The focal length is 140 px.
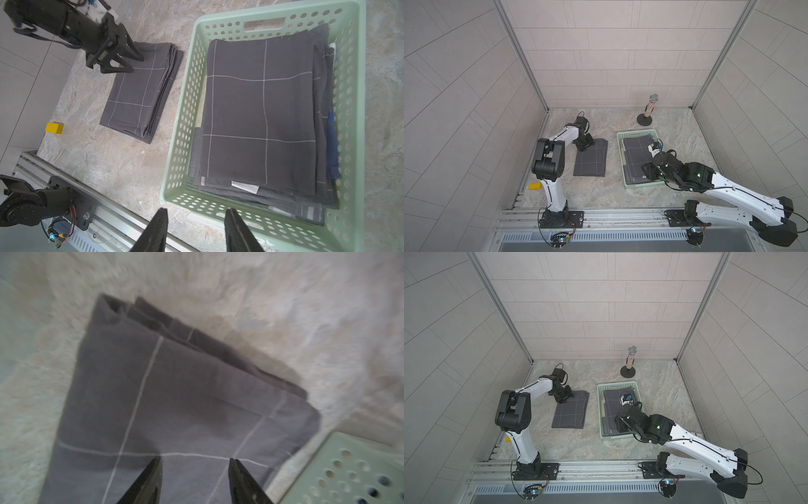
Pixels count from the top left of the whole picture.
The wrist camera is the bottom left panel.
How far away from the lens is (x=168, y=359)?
8.5cm

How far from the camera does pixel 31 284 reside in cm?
6.0

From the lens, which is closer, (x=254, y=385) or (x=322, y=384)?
(x=254, y=385)

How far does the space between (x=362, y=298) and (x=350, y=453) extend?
0.151 meters

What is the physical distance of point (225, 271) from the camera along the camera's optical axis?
0.257 feet

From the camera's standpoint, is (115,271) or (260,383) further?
(260,383)

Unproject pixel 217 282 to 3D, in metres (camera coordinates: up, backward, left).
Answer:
(0.052, -0.079, -0.010)

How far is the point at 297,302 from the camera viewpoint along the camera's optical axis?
0.096 m

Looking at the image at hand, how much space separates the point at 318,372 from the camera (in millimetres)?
127

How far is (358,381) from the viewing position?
14.9 cm

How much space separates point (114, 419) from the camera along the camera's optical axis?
0.293ft

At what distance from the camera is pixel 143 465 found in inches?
4.20

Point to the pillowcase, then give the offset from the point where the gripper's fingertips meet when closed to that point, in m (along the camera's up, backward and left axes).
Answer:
[174,394], offset (0.042, 0.002, 0.016)

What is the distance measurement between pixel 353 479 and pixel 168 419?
0.208 m

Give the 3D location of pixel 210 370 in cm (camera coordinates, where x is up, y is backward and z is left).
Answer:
(0.6, -9.3, -0.8)

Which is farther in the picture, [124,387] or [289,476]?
[289,476]

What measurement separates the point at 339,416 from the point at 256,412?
0.130 meters
